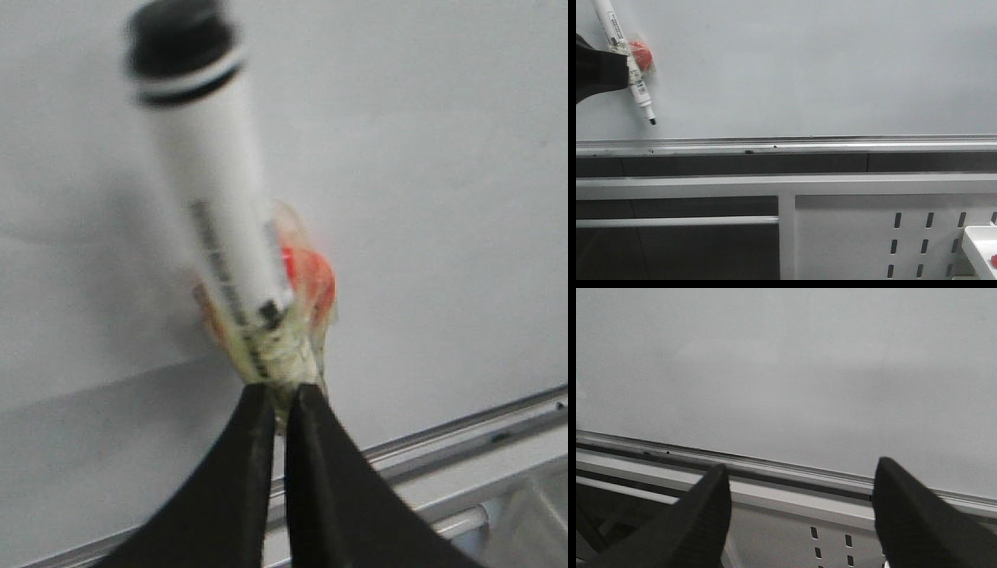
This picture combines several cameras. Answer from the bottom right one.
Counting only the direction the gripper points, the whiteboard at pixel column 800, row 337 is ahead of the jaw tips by 14 centimeters.
